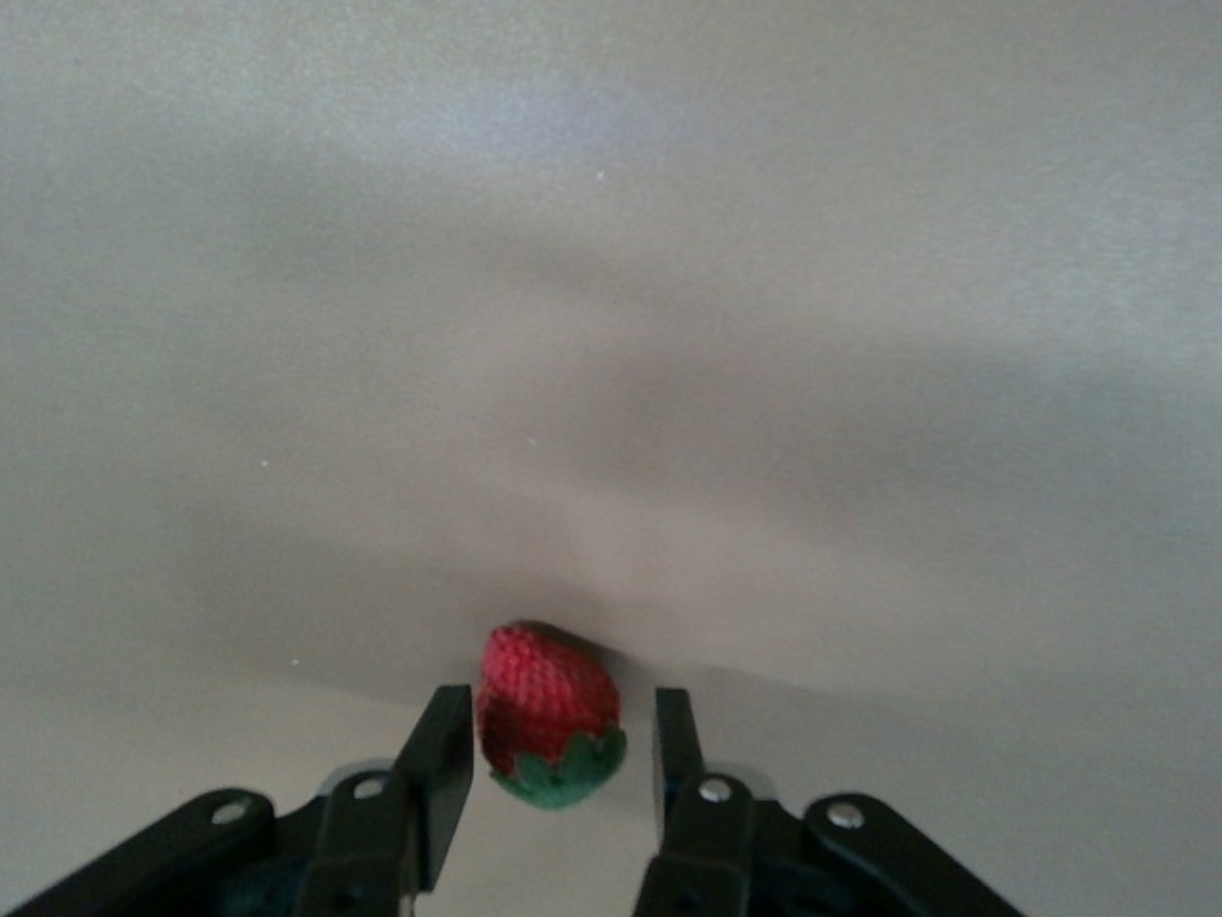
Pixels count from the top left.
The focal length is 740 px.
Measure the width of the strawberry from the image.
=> My estimate is 30 mm.
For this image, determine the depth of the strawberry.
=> It's about 151 mm away.
